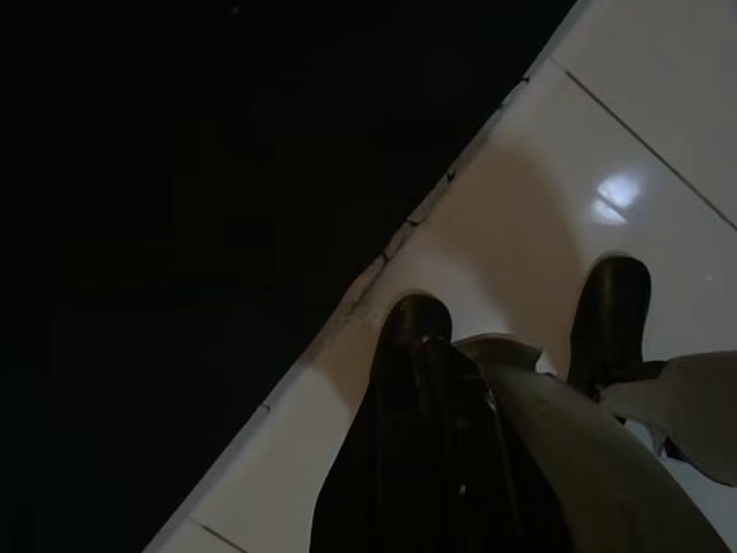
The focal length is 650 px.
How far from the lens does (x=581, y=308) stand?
2.056ft

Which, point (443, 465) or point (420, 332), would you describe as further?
point (420, 332)

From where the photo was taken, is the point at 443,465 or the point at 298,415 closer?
the point at 443,465

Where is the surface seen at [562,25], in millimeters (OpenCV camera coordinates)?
(178, -231, 601)

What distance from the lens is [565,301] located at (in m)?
0.645

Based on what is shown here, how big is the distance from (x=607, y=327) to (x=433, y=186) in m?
0.208

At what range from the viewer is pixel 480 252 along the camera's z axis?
618mm

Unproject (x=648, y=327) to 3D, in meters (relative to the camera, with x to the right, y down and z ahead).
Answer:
(0.285, 0.052, 0.654)

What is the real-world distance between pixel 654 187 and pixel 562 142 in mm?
105

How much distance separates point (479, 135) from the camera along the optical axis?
603mm

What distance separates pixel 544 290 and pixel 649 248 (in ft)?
0.372

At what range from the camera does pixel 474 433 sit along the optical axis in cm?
7.3

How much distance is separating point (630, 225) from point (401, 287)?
0.769 ft

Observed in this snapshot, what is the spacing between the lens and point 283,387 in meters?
0.616

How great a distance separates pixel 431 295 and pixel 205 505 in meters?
0.300

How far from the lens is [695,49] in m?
0.609

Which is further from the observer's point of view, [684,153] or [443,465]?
[684,153]

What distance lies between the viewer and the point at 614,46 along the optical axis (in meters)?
0.599

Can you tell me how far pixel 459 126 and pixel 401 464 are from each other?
0.559 meters

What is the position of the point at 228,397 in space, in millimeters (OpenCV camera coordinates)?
(-131, 114, 610)

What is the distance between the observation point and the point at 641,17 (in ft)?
1.962
